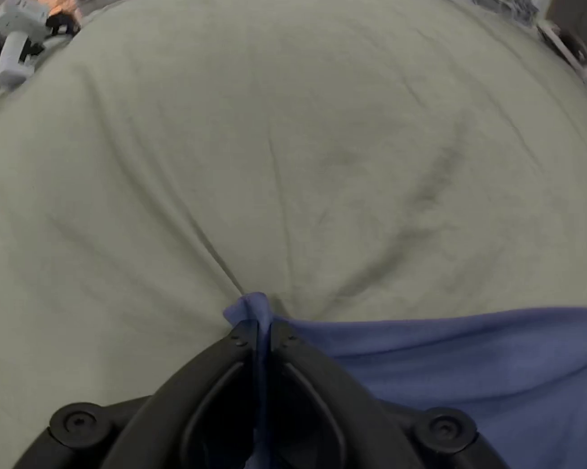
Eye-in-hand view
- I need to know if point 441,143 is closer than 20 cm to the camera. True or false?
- true
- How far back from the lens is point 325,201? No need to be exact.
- 12 cm
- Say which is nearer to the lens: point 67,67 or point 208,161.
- point 208,161
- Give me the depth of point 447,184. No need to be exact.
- 13 cm
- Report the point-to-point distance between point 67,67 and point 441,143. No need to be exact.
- 44 cm
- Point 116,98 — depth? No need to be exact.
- 15 cm
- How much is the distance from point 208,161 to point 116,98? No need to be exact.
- 12 cm
